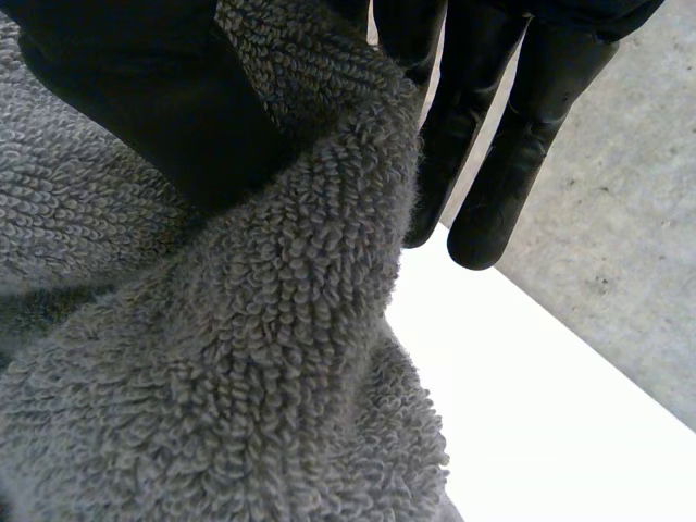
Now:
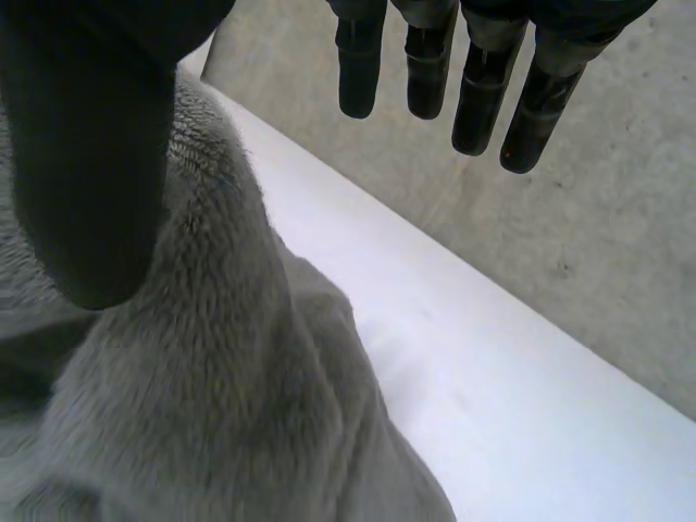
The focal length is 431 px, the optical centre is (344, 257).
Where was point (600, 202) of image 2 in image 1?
[652, 212]
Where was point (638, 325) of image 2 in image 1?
[683, 353]
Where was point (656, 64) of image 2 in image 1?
out of view
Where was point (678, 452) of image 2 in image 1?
out of view
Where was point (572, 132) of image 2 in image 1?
[627, 131]
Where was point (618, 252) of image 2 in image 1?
[667, 269]
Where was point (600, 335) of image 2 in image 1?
[637, 359]
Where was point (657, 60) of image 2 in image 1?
out of view
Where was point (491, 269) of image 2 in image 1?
[519, 276]
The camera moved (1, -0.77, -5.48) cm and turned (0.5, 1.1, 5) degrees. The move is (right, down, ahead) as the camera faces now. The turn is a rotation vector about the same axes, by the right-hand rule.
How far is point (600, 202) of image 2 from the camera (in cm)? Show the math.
Match in image 1: (652, 212)
Lens distortion: small
Without the rotation = (652, 212) rotated by (-0.5, -1.1, -5) degrees = (635, 190)
Shift in x = 635 − 600 = 35 px
Pixels from centre = 635 − 344 = 291 px
Depth = (focal length × move right − pixels from centre × move ahead) ÷ shift = (431 × 1 − 291 × (-5.48)) ÷ 35 = (431 − (-1594.68)) ÷ 35 = 2025.68 ÷ 35 = 57.9 cm
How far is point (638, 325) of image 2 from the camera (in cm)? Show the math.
Match in image 1: (683, 353)
Lens distortion: small
Without the rotation = (683, 353) rotated by (-0.5, -1.1, -5) degrees = (677, 326)
Shift in x = 677 − 638 = 39 px
Pixels from centre = 677 − 344 = 333 px
Depth = (focal length × move right − pixels from centre × move ahead) ÷ shift = (431 × 1 − 333 × (-5.48)) ÷ 39 = (431 − (-1824.84)) ÷ 39 = 2255.84 ÷ 39 = 57.8 cm
